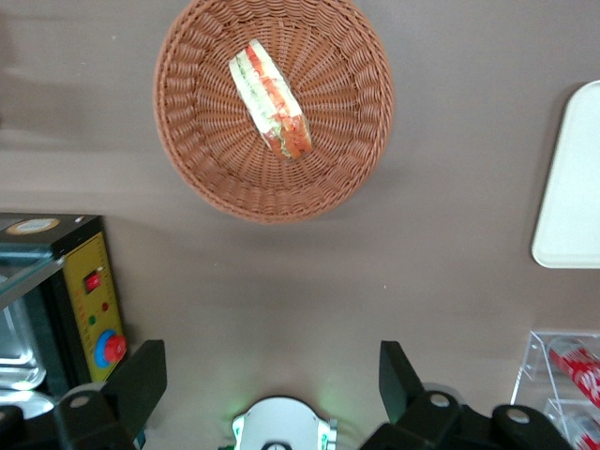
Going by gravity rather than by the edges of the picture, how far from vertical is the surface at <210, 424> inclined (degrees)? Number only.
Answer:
90
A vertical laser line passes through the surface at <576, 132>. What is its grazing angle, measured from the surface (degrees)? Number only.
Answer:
89
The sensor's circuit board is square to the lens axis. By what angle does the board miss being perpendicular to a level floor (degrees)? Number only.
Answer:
69
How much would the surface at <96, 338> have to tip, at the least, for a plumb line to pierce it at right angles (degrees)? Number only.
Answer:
89
